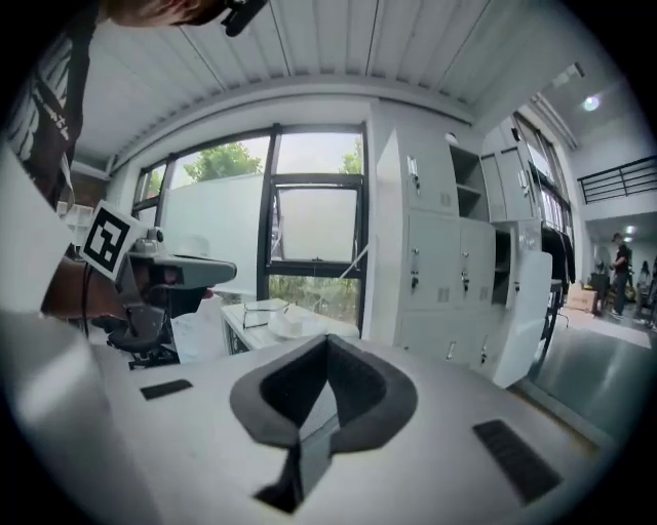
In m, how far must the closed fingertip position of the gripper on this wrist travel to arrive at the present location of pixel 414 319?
0.686

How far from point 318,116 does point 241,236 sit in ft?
4.703

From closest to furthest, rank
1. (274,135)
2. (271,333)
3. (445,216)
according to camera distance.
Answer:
1. (271,333)
2. (445,216)
3. (274,135)

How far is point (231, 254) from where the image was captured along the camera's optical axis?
1.399 metres

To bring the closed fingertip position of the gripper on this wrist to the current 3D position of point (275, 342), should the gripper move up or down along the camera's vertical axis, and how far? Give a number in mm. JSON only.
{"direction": "down", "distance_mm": 127}

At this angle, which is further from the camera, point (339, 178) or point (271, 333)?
point (339, 178)

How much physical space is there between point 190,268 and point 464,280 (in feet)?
3.119

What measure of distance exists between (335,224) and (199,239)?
116.6 centimetres

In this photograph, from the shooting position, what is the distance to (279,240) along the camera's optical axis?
1527mm

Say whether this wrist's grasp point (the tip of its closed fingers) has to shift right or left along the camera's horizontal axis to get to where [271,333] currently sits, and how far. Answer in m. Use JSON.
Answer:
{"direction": "left", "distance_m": 0.128}

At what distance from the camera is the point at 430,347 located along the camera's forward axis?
24.30 inches

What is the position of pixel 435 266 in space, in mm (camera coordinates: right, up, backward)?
(486, -29, -616)

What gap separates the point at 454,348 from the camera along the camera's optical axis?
611mm

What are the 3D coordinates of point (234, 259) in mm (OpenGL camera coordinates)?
(-919, -4, -1398)

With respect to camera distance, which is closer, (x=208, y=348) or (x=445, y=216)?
(x=445, y=216)

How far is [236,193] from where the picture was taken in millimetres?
1391

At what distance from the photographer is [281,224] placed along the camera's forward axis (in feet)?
4.933

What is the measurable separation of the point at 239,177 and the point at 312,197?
0.820 metres

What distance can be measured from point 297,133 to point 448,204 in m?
1.610

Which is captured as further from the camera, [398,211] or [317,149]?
[317,149]

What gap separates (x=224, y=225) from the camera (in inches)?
55.03

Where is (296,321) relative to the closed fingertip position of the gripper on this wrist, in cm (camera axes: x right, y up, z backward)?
(-7.6, -11.0, -28.0)

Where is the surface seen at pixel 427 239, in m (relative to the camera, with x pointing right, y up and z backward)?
(0.443, 0.090, -0.617)

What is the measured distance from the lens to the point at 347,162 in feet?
4.604

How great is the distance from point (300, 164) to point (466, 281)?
1648mm

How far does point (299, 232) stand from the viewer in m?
1.516

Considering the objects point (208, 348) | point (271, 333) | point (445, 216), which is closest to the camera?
point (271, 333)
